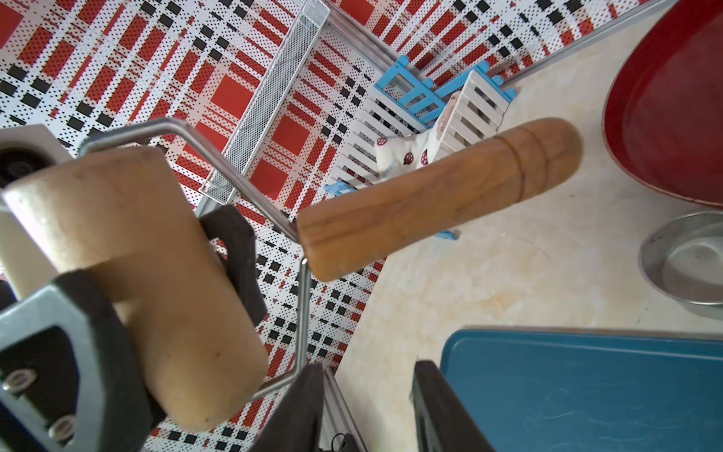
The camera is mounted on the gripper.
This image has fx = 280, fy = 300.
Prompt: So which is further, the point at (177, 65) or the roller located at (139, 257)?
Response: the point at (177, 65)

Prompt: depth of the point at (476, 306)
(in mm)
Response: 403 millimetres

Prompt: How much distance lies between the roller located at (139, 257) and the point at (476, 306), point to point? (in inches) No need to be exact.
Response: 16 inches

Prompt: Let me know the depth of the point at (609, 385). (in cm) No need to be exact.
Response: 24 centimetres

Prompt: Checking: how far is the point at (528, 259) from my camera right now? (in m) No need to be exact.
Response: 0.36 metres

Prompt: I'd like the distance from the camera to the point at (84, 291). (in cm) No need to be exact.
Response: 7 centimetres

